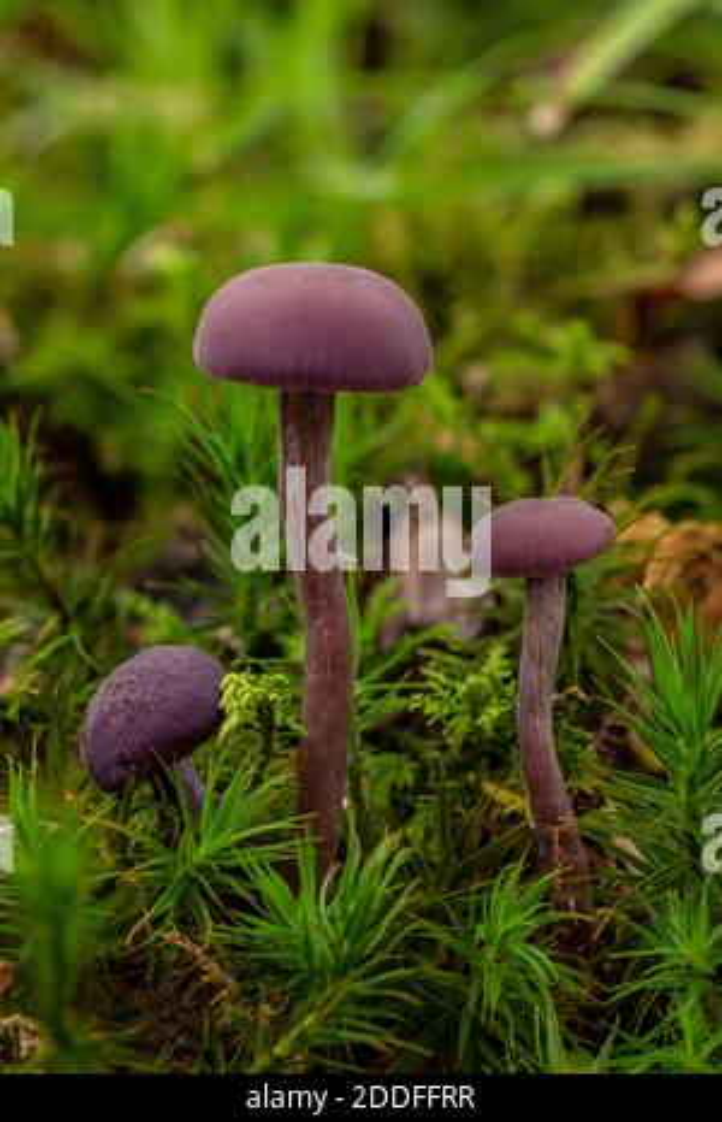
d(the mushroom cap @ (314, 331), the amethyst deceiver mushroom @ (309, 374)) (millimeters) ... 4
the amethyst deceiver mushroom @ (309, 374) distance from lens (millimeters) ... 188
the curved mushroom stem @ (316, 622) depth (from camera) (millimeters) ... 207
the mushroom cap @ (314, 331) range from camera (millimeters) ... 189
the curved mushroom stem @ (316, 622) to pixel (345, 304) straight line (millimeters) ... 34
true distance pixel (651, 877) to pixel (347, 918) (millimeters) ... 33
